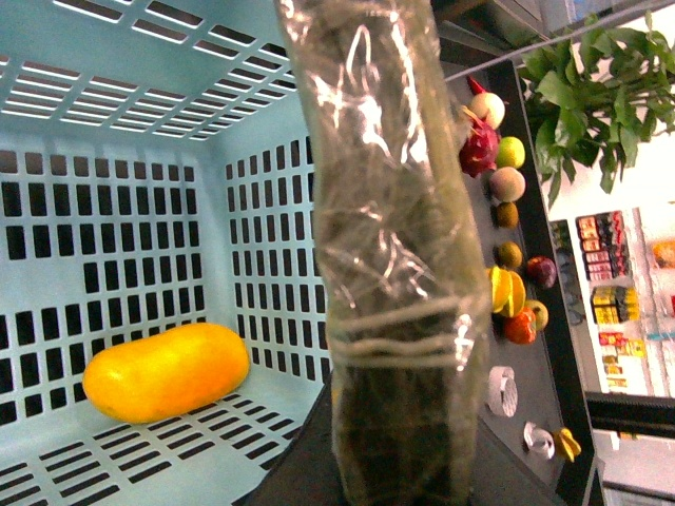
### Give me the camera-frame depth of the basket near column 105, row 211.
299 millimetres

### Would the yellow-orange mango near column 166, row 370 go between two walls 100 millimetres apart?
yes

